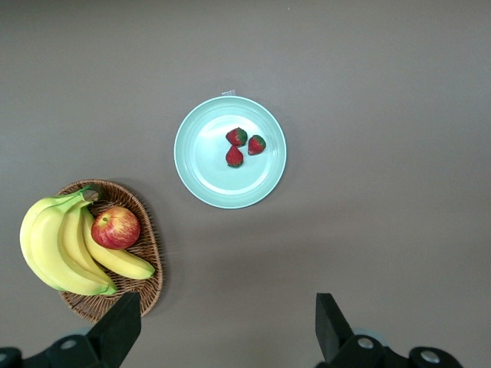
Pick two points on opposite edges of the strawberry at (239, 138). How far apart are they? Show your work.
Real size: about 3.3 cm
Edges: (231, 130), (244, 144)
Size in the image = sqrt((244 - 231)^2 + (144 - 130)^2) = 19 px
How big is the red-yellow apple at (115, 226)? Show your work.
Real size: about 7.3 cm
Edges: (115, 206), (115, 248)
Size in the image = 248 - 206 = 42 px
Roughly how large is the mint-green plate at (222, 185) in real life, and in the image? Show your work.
Real size: about 19.7 cm
Edges: (230, 96), (230, 208)
Size in the image = 208 - 96 = 112 px
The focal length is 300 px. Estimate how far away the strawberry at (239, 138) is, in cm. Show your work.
Depth = focal length * real size / size in the image = 300 * 3.3 / 19 = 52.1 cm
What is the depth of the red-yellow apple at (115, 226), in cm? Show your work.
Depth = focal length * real size / size in the image = 300 * 7.3 / 42 = 52.1 cm
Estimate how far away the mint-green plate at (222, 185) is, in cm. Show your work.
Depth = focal length * real size / size in the image = 300 * 19.7 / 112 = 52.8 cm
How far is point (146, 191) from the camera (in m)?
0.559
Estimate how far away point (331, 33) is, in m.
0.519
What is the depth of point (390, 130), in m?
0.535
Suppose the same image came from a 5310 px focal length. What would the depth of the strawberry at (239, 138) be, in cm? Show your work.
Depth = focal length * real size / size in the image = 5310 * 3.3 / 19 = 922.3 cm
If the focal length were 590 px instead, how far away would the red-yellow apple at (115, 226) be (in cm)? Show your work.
Depth = focal length * real size / size in the image = 590 * 7.3 / 42 = 102.5 cm
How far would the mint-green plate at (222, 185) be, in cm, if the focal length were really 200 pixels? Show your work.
Depth = focal length * real size / size in the image = 200 * 19.7 / 112 = 35.2 cm
